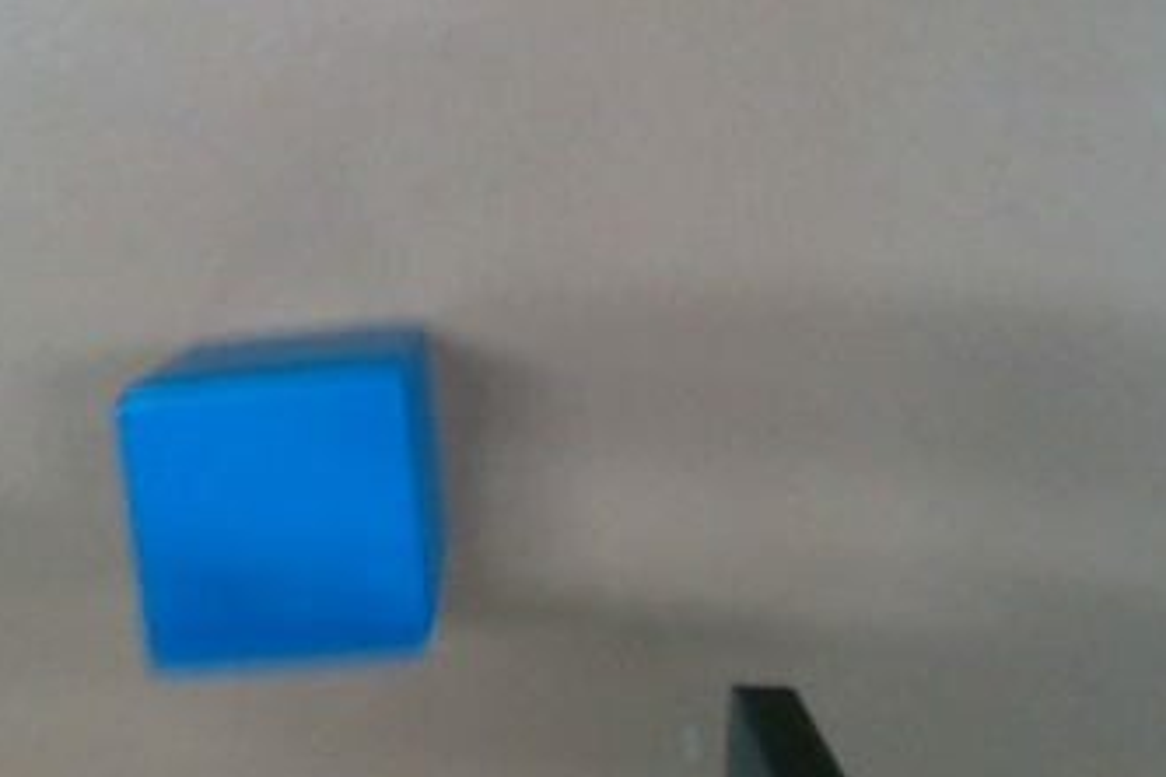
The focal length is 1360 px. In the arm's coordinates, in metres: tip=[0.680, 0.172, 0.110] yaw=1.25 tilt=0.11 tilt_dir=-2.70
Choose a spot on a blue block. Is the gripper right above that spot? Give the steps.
Blue block: at (278, 463)
Spot straight below the gripper: (392, 570)
Gap right in the picture ≈ -0.019 m
Gap up in the picture ≈ 0.018 m
Picture right, in the arm's axes = (cos(yaw), sin(yaw)) = (cos(1.25), sin(1.25)) = (0.315, 0.949)
Picture up, in the arm's axes = (-sin(yaw), cos(yaw)) = (-0.949, 0.315)
Move = gap right · picture right + gap up · picture up = -0.019 · (0.315, 0.949) + 0.018 · (-0.949, 0.315) = (-0.023, -0.012) m
Goal = tip + move = (0.680, 0.172) + (-0.023, -0.012) = (0.657, 0.160) m
Distance to move = √((-0.023)² + (-0.012)²) = 0.026 m
Lined up (within 0.02 m)? 0.026 ≥ 0.02, so no
